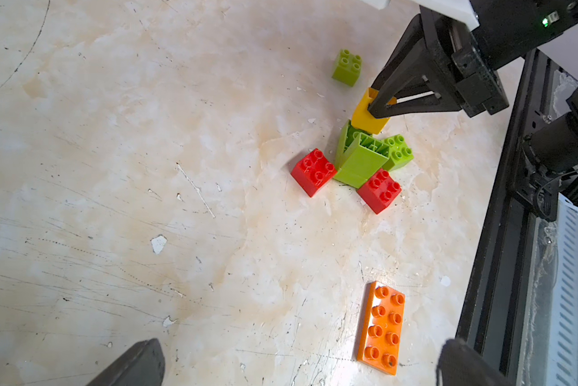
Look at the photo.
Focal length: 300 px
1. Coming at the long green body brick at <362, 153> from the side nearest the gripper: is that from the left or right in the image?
left
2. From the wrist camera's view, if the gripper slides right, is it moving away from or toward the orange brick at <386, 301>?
toward
